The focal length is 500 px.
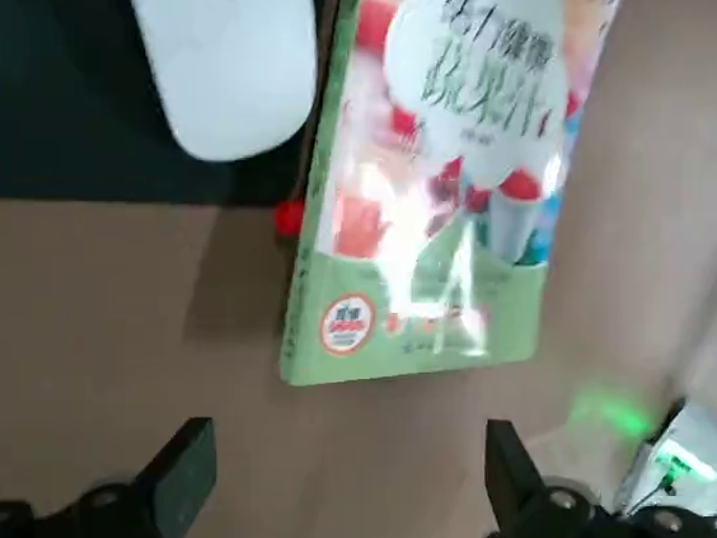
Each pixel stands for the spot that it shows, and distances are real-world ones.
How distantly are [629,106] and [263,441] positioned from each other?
13.57 inches

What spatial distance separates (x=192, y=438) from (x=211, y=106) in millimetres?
105

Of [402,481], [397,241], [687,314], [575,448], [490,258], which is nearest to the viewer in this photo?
[397,241]

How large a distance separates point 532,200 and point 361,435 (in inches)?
7.06

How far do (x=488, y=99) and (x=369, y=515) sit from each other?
289mm

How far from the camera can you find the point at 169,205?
7.41 inches

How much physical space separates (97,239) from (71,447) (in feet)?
0.289

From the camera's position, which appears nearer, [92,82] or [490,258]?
[92,82]

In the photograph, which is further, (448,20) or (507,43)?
(507,43)

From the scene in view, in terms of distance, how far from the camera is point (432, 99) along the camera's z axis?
22.3 cm

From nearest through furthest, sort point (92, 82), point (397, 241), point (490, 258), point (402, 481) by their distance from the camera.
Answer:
point (92, 82)
point (397, 241)
point (490, 258)
point (402, 481)

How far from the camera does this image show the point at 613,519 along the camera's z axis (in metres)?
0.100

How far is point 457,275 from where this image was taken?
10.34 inches

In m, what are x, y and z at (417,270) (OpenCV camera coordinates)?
(0.029, 0.001, 0.243)

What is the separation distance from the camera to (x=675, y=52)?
368 millimetres

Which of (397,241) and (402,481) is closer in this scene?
(397,241)

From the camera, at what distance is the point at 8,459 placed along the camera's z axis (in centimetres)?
18.9

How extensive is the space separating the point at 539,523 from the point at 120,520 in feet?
0.253

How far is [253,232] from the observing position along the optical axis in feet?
0.704

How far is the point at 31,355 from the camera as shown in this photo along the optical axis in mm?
179

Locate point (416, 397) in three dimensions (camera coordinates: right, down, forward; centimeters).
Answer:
(3.9, 8.7, 33.3)

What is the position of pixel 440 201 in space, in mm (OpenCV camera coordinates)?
(41, -33, 243)

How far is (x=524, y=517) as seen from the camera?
9.2cm
